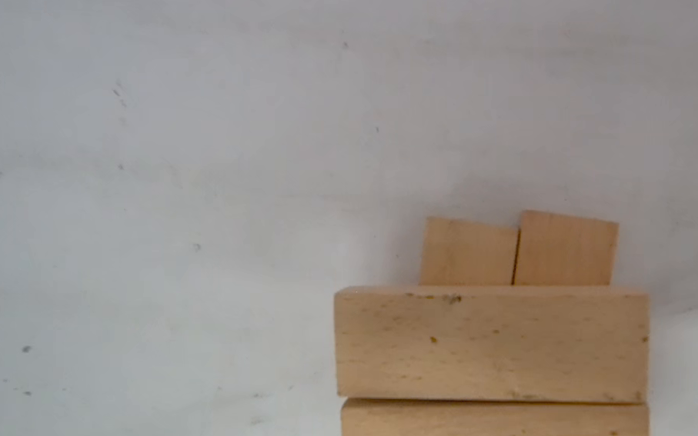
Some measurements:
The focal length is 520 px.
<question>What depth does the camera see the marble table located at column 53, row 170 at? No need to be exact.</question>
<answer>0.18 m</answer>
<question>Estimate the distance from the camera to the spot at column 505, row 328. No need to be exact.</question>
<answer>0.11 m</answer>
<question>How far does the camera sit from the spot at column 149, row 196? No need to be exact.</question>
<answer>0.17 m</answer>
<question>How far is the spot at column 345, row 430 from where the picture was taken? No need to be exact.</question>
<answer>0.13 m</answer>
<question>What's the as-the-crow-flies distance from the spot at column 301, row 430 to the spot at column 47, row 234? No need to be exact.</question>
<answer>0.10 m</answer>
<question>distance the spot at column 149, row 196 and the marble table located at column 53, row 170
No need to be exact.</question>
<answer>0.03 m</answer>
